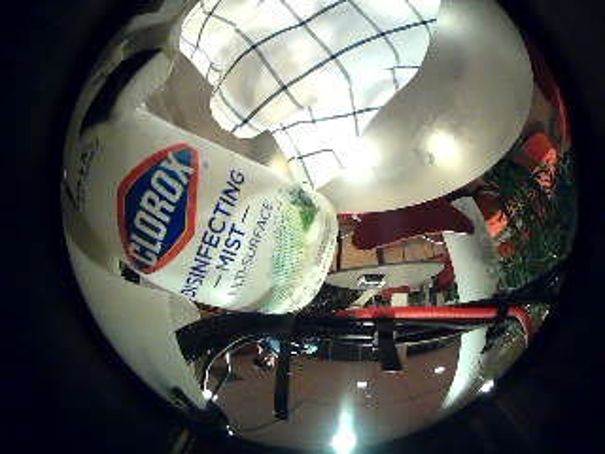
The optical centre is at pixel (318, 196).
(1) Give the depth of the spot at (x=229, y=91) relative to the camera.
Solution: around 10.7 cm
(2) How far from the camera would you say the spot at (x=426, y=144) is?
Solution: around 19.6 cm
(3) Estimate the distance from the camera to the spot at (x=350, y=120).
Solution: around 16.3 cm
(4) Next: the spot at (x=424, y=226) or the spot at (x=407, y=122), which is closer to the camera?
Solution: the spot at (x=407, y=122)
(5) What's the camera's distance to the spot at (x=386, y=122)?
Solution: around 18.4 cm
